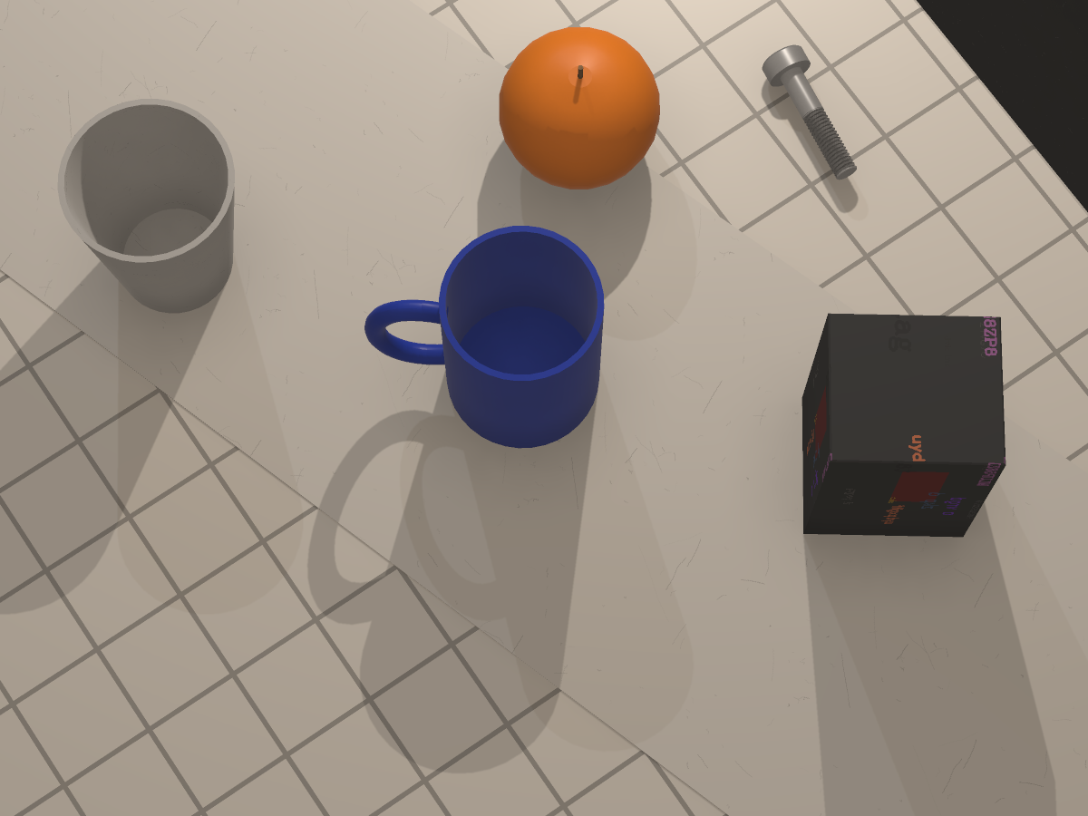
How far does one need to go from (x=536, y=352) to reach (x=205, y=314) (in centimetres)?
16.5

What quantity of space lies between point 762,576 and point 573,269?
0.175 meters

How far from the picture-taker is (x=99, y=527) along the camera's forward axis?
125.3 centimetres

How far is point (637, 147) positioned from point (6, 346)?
325 mm

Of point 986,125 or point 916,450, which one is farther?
point 986,125

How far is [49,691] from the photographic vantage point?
1229 millimetres

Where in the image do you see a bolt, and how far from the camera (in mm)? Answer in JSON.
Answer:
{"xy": [808, 105], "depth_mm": 1302}

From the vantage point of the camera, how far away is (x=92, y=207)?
1239 mm

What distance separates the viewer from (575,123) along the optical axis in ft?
4.078

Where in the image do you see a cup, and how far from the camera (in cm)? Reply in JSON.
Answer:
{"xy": [153, 200], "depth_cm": 128.7}

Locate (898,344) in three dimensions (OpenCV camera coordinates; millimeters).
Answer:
(157, -28, 1151)

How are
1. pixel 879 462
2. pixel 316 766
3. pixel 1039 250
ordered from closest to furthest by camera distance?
pixel 879 462, pixel 316 766, pixel 1039 250

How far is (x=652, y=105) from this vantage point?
1.262 meters

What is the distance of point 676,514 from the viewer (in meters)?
1.254

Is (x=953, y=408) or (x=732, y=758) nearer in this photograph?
(x=953, y=408)

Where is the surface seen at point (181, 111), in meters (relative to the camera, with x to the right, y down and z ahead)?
(-0.168, -0.138, 1.209)

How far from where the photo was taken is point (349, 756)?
1219 millimetres

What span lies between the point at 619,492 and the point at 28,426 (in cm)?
28.9

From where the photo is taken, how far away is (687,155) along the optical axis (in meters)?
1.312
